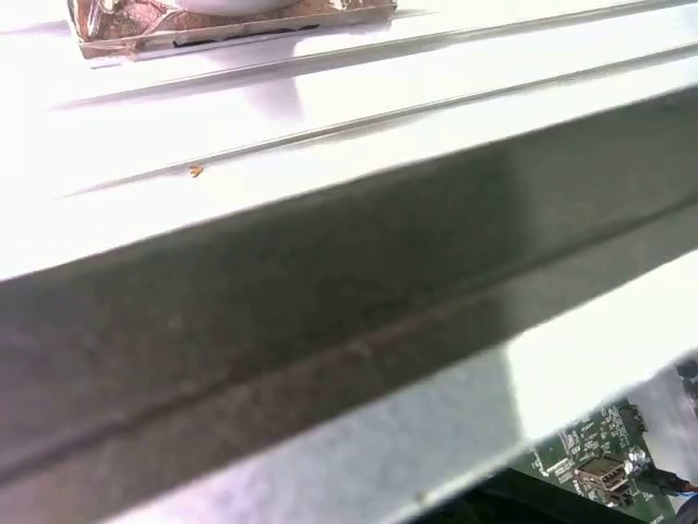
the spot at pixel (104, 199) depth estimate (metres):
0.19
range to the spot at pixel (623, 473) (metres):
0.18
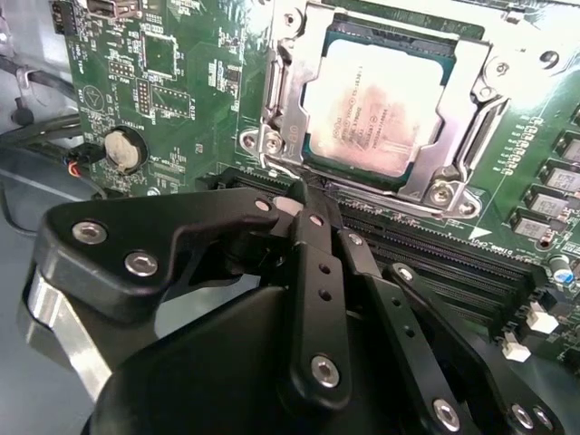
the spot at pixel (316, 40) depth estimate (metres):
0.12
range to the spot at pixel (450, 33) (metres):
0.11
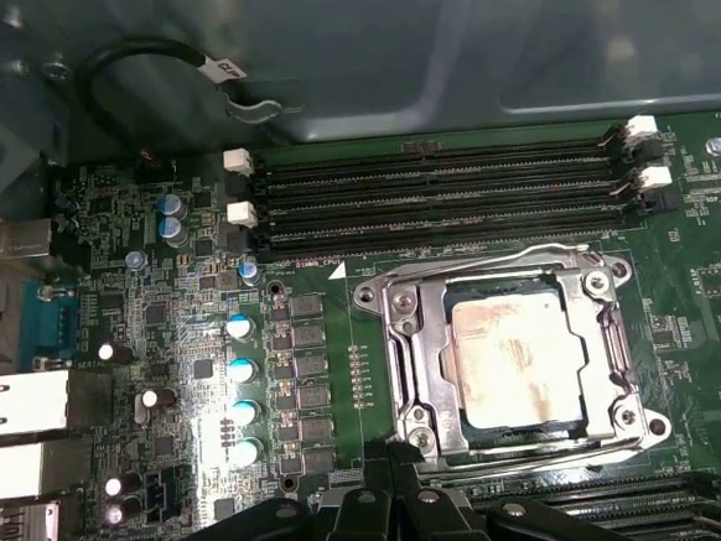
the spot at pixel (21, 41) depth estimate (metres):
0.13
range to the spot at pixel (425, 50) (metres):
0.15
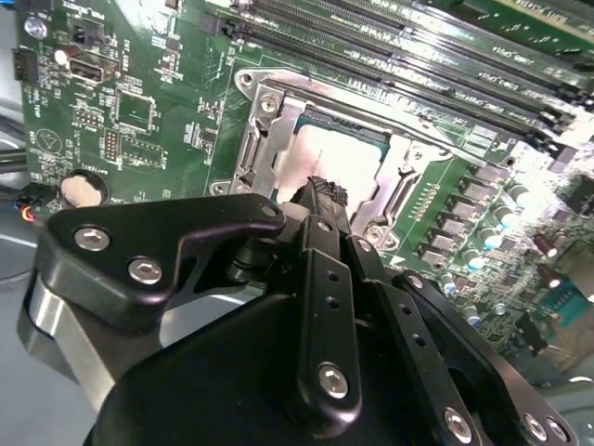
the spot at pixel (438, 413) depth estimate (metres):
0.07
range to the spot at pixel (119, 36) (metres):
0.15
